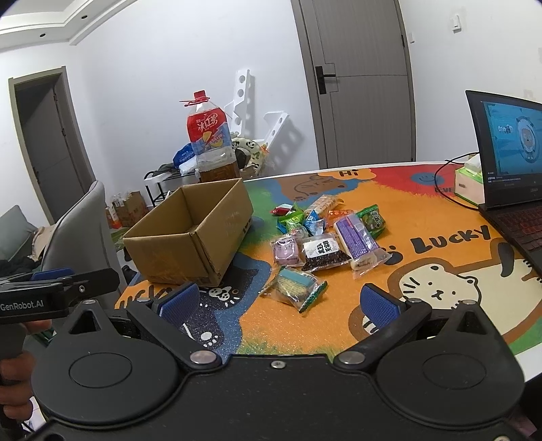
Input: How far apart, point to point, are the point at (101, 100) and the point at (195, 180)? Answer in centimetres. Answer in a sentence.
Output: The point at (195, 180) lies at a distance from the point at (101, 100) of about 143.1 centimetres.
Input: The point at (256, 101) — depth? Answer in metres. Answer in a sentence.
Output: From the lens, the point at (256, 101) is about 1.885 metres away.
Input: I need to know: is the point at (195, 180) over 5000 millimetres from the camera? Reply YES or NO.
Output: NO
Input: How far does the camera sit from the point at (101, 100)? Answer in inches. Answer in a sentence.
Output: Looking through the camera, the point at (101, 100) is about 76.2 inches away.
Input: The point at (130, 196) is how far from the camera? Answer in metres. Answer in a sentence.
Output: Along the camera's viewing axis, the point at (130, 196) is 2.331 metres out.
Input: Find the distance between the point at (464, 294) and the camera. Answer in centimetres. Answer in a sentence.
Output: The point at (464, 294) sits 25.7 centimetres from the camera.
